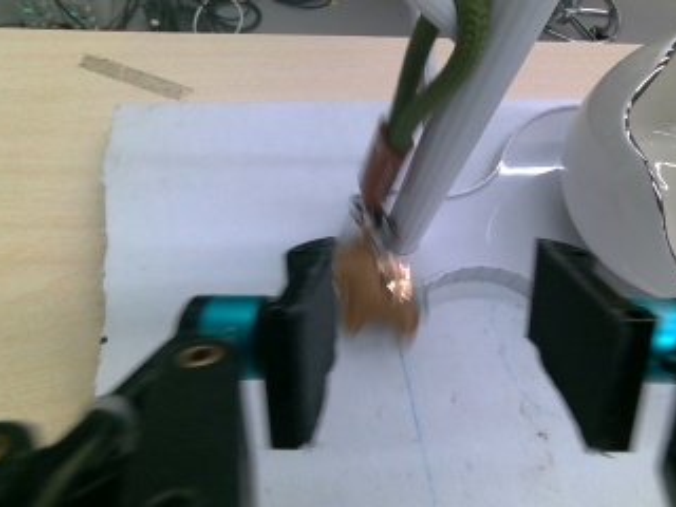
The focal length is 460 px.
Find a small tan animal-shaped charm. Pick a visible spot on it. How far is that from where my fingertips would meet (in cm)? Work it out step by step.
Where the fingertips would meet: at (430, 283), depth ≈ 11.4 cm
Small tan animal-shaped charm: at (372, 282), depth ≈ 21.8 cm
Forward = object depth - fingertip depth = 21.8 - 11.4 = 10.4 cm
Right of the fingertips ≈ -1.8 cm
Down from the fingertips ≈ 0.6 cm
Total distance = sqrt(forward^2 + right^2 + down^2) = sqrt(10.4^2 + (-1.8)^2 + 0.6^2) = 10.6 cm
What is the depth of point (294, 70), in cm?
31.5
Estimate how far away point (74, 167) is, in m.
0.25
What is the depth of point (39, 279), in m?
0.22
